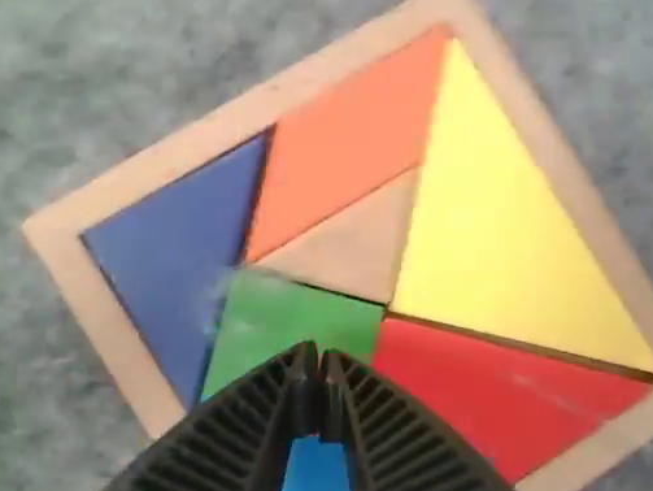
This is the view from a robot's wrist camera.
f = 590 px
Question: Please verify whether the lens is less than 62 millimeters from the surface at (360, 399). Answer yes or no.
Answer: No

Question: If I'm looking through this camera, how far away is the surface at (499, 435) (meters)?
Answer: Maybe 0.139 meters.

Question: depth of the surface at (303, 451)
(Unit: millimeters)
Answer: Estimated at 134 millimeters.

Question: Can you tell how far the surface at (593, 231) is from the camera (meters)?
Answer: Estimated at 0.145 meters.

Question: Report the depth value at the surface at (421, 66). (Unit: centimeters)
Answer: 14.7 centimeters or so.

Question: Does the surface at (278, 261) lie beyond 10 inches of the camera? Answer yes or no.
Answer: No

